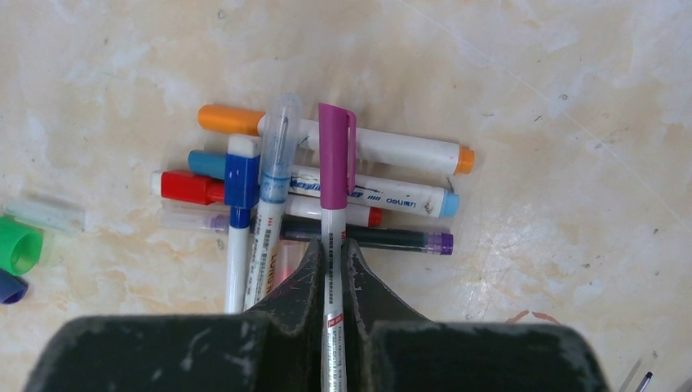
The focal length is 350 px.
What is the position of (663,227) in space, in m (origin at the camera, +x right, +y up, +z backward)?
(0.128, -0.012, -0.141)

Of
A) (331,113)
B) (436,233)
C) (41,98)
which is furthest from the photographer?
(41,98)

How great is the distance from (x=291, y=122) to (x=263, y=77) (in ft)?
0.122

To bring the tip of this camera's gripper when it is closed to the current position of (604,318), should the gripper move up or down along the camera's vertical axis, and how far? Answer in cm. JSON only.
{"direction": "down", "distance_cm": 3.2}

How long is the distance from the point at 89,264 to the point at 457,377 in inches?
8.97

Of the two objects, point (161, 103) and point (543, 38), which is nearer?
point (543, 38)

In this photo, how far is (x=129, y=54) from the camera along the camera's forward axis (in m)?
0.172

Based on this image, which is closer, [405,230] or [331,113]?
[331,113]

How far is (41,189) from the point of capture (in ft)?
0.639

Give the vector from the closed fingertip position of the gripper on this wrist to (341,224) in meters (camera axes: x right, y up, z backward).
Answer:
(0.002, 0.010, 0.009)

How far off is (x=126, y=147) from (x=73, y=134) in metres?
0.033

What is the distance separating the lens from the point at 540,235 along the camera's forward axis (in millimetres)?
150

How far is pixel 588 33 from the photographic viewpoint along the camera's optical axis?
0.444ft

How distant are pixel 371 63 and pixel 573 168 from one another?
0.095 meters

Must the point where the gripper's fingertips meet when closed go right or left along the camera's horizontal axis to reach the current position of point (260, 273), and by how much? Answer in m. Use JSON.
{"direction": "left", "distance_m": 0.034}

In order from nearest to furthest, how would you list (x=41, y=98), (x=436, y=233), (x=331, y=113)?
1. (x=331, y=113)
2. (x=436, y=233)
3. (x=41, y=98)

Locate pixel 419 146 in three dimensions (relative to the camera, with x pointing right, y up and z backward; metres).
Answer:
(0.030, 0.021, -0.144)

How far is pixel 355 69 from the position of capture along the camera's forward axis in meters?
0.154

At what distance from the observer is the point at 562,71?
0.457ft

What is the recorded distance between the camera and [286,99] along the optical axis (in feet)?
0.517

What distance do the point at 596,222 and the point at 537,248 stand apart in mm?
25

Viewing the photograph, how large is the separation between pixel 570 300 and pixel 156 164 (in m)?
0.206

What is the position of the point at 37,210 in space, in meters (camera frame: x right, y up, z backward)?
(-0.174, -0.007, -0.196)

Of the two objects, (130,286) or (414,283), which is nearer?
(414,283)

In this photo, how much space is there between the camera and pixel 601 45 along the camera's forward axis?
13.5cm

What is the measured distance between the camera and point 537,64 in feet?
0.461

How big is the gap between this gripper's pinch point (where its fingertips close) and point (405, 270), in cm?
3.7
